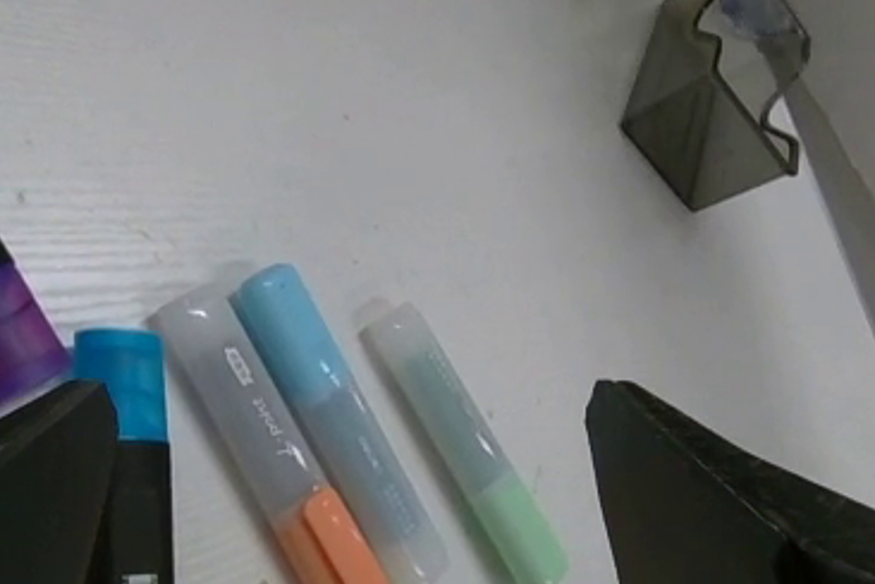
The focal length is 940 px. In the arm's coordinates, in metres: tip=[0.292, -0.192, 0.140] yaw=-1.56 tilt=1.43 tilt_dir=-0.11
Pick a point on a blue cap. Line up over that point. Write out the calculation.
Blue cap: pixel (273, 305)
Where the gripper would land: (30, 550)
Offset right in the picture ≈ 0.058 m
Offset up in the picture ≈ 0.083 m
Picture right, in the arm's axes = (cos(yaw), sin(yaw)) = (cos(-1.56), sin(-1.56)) = (0.011, -1.000)
Picture up, in the arm's axes = (-sin(yaw), cos(yaw)) = (1.000, 0.011)
Move = offset right × picture right + offset up × picture up = 0.058 × (0.011, -1.000) + 0.083 × (1.000, 0.011) = (0.084, -0.057) m
Target = tip + move = (0.292, -0.192) + (0.084, -0.057) = (0.376, -0.249) m
Distance to move = √(0.084² + (-0.057)²) = 0.102 m
Lined up already (within 0.02 m)? 0.102 ≥ 0.02, so no
